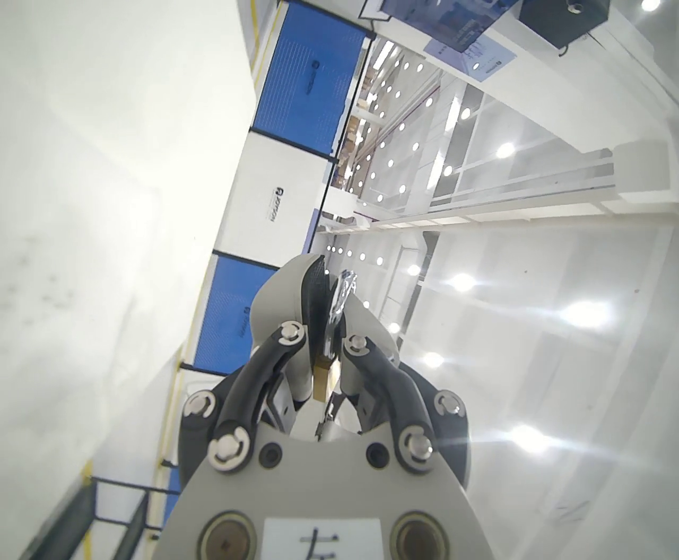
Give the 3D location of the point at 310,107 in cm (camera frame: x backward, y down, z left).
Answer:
(-271.4, -189.0, 21.6)

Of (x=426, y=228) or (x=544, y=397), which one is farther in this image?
(x=426, y=228)

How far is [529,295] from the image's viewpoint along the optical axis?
6444 mm

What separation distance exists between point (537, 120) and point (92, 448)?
4.629 m

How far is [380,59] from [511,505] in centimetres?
1605.8

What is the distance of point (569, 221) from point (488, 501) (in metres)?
7.194

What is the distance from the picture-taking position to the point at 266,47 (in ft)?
8.273

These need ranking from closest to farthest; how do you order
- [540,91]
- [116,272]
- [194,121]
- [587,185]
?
[116,272] → [194,121] → [540,91] → [587,185]

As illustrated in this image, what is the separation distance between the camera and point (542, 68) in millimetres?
2378

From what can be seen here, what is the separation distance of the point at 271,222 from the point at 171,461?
3.672 m

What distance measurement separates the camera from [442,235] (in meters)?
9.610

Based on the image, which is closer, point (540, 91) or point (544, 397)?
point (540, 91)

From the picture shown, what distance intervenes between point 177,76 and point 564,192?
7.629 metres

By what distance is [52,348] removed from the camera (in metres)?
0.177

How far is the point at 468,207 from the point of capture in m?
7.640

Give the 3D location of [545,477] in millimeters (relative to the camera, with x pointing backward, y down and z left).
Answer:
(-5123, 4371, -4782)

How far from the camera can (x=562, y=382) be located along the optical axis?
17.505 ft

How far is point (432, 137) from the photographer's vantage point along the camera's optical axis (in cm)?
967.5

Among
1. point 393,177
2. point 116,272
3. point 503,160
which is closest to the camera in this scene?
point 116,272

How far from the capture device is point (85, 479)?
5.041 feet

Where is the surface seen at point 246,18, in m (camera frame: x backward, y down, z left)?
(-1.870, -2.082, 0.660)

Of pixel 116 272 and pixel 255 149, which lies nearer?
pixel 116 272

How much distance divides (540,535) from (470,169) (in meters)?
10.087
